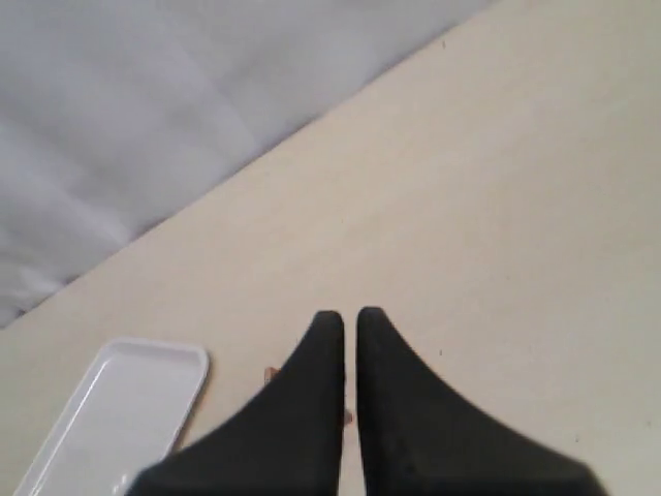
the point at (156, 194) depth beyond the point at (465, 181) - 0.265 meters
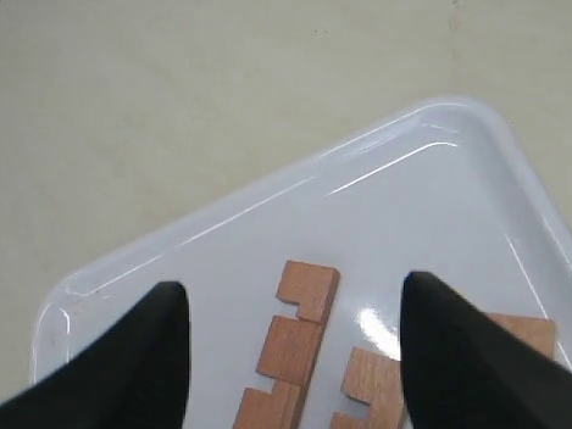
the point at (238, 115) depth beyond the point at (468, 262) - 0.096 meters
